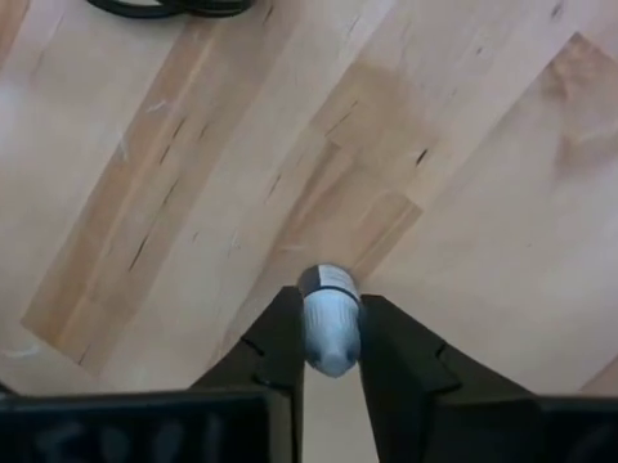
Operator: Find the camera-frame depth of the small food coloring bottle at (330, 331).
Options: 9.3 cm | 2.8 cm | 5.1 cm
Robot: 9.3 cm
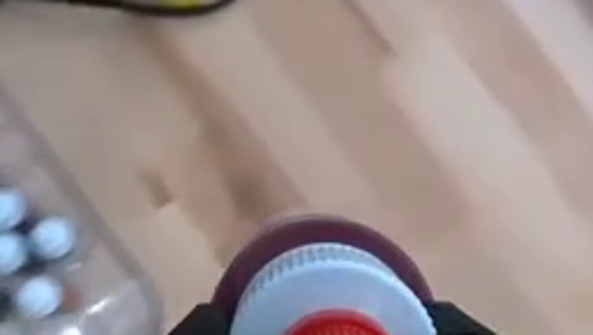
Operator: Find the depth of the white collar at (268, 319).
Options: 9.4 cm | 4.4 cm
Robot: 9.4 cm
